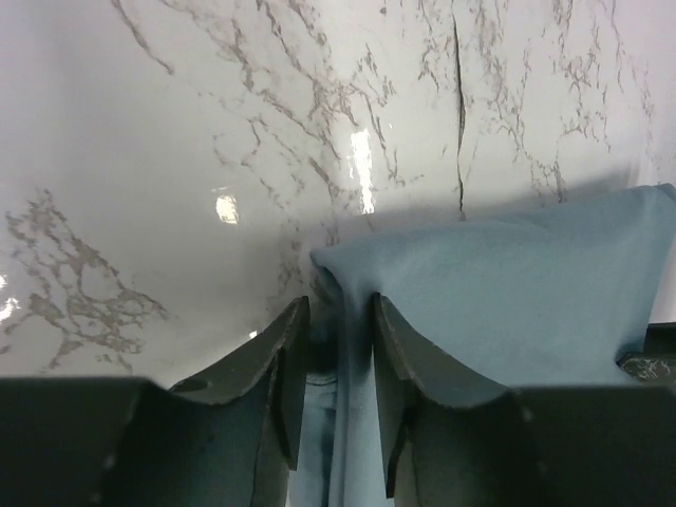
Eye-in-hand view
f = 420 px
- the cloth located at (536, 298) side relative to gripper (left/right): Right.
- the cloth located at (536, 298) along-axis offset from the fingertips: 3.5 cm.
